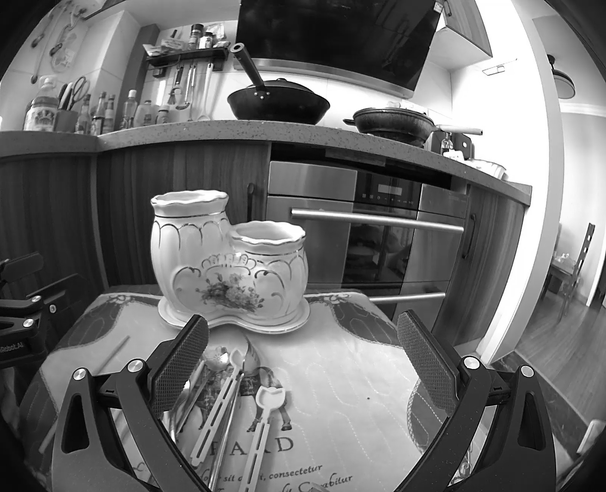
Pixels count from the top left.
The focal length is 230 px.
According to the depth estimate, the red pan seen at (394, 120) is 0.649 meters from the camera.
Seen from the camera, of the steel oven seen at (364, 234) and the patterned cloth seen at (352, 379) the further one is the steel oven.
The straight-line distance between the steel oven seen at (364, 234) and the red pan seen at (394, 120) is 0.433 meters.
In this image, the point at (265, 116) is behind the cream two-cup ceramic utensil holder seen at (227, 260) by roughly 0.414 meters.
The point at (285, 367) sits 0.205 meters from the camera.
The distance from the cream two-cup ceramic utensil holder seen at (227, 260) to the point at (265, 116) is 0.590 meters.
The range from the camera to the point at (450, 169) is 0.502 meters.
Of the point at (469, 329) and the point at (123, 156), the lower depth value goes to the point at (123, 156).
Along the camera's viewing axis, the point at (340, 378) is 0.195 meters out.
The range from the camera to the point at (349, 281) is 0.595 meters.
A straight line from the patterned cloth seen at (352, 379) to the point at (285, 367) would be 0.066 meters long.
